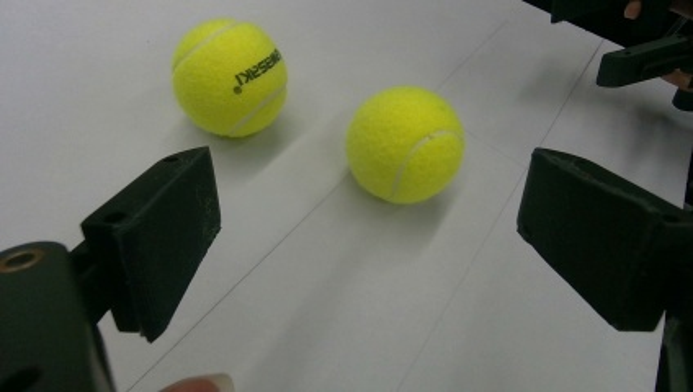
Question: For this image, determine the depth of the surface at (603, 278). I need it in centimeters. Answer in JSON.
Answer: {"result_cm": 7.2}

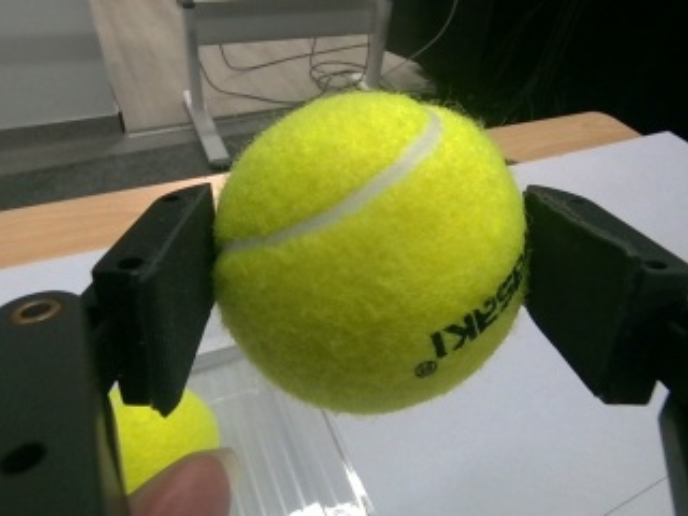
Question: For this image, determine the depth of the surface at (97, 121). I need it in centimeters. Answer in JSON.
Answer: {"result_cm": 163.4}

